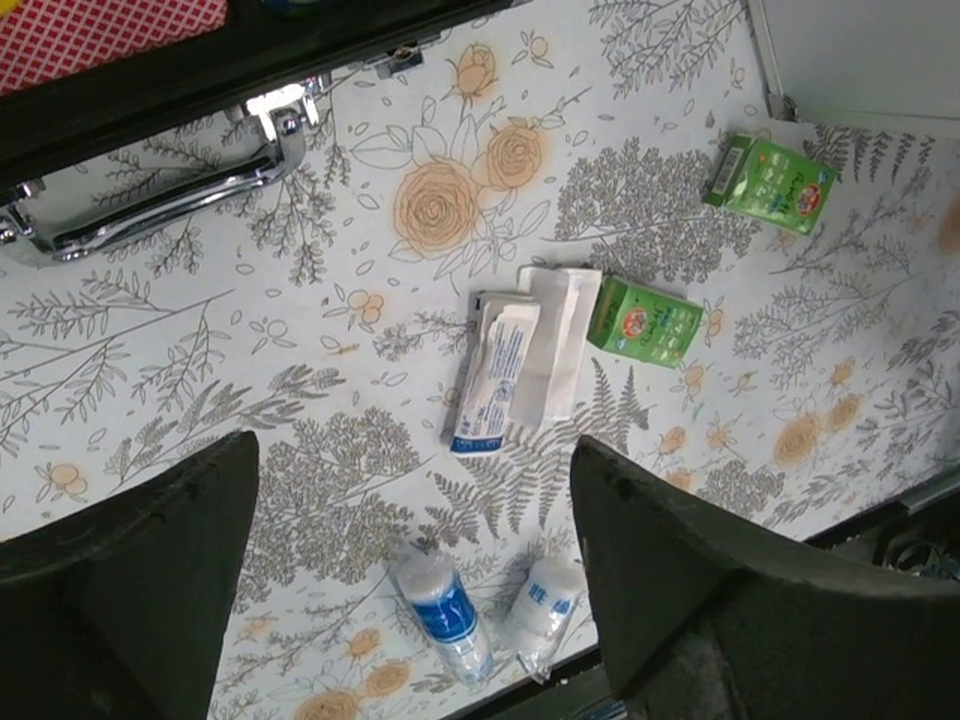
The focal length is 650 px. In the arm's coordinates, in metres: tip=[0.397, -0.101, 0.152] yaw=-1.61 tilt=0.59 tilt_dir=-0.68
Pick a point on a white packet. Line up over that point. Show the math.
White packet: at (510, 314)
Spot straight below the gripper: (288, 289)
Error right in the image: about 0.098 m
Error up in the image: about -0.019 m
Image right, in the arm's axes = (cos(yaw), sin(yaw)) = (cos(-1.61), sin(-1.61)) = (-0.039, -0.999)
Image up, in the arm's axes = (-sin(yaw), cos(yaw)) = (0.999, -0.039)
Move = error right * image right + error up * image up = 0.098 * (-0.039, -0.999) + (-0.019) * (0.999, -0.039) = (-0.023, -0.097) m
Target = tip + move = (0.397, -0.101) + (-0.023, -0.097) = (0.374, -0.198) m
Distance to move = sqrt((-0.023)^2 + (-0.097)^2) = 0.100 m
Lined up before the move (within 0.02 m)? 0.100 >= 0.02, so no
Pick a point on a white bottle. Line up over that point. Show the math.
White bottle: at (431, 585)
Spot straight below the gripper: (288, 289)
Error right in the image: about 0.056 m
Error up in the image: about -0.158 m
Image right, in the arm's axes = (cos(yaw), sin(yaw)) = (cos(-1.61), sin(-1.61)) = (-0.039, -0.999)
Image up, in the arm's axes = (-sin(yaw), cos(yaw)) = (0.999, -0.039)
Move = error right * image right + error up * image up = 0.056 * (-0.039, -0.999) + (-0.158) * (0.999, -0.039) = (-0.160, -0.050) m
Target = tip + move = (0.397, -0.101) + (-0.160, -0.050) = (0.237, -0.151) m
Distance to move = sqrt((-0.160)^2 + (-0.050)^2) = 0.168 m
Lined up before the move (within 0.02 m)? 0.168 >= 0.02, so no
